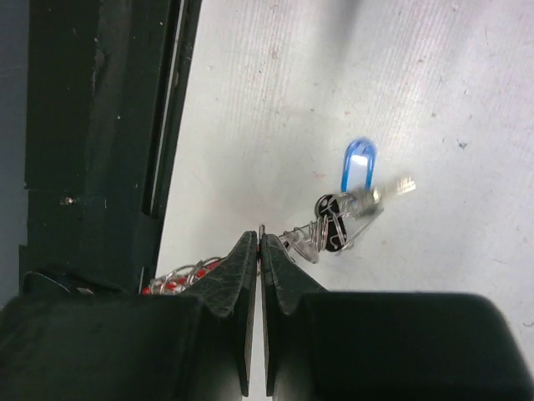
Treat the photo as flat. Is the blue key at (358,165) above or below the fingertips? The blue key at (358,165) appears above the fingertips in the photo.
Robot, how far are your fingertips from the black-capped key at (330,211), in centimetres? About 13.3 centimeters from the black-capped key at (330,211).
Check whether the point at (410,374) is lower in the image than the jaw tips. Yes.
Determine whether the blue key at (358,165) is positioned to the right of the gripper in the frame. Yes.
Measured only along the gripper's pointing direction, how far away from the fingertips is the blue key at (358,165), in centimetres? Around 10.6 centimeters to go.
